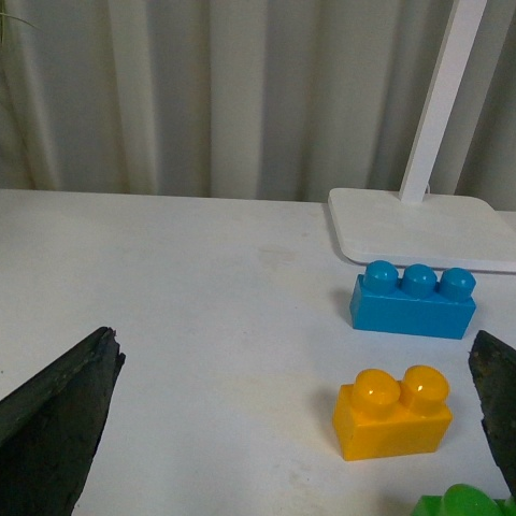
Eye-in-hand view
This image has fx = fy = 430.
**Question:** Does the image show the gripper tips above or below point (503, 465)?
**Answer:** above

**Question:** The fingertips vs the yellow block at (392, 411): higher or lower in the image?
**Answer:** higher

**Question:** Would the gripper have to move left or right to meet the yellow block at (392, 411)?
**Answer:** right

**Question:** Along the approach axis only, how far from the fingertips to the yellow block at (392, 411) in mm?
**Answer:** approximately 96 millimetres

